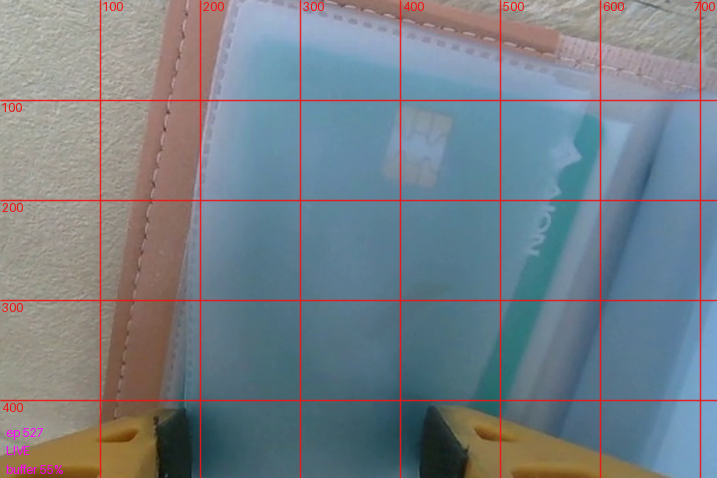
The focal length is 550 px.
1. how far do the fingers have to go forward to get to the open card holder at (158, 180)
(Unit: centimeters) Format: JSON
{"estimate_cm": 2.1}
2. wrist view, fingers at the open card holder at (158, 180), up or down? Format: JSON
{"estimate": "up"}
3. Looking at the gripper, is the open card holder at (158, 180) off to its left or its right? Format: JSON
{"estimate": "left"}
